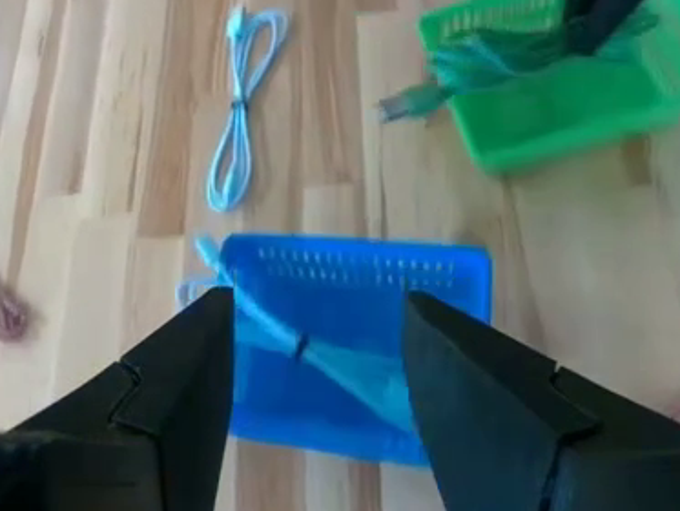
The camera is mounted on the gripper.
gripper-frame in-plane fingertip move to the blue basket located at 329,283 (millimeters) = right by 29 / down by 112
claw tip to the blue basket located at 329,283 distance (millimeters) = 279
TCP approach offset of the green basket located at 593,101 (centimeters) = 30.3
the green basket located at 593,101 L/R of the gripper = right
